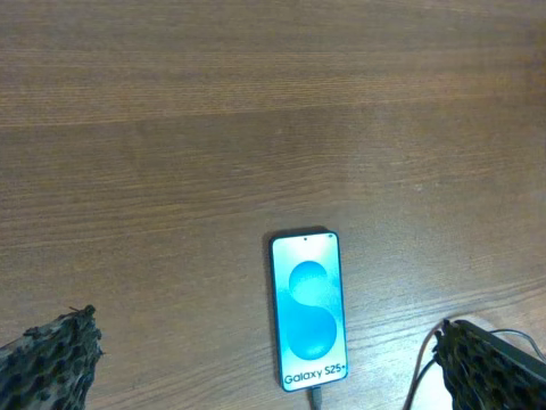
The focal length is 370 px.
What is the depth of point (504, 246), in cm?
47.8
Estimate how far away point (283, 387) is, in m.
0.370
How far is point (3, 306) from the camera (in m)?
0.302
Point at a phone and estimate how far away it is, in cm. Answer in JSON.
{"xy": [304, 254], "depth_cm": 37.8}
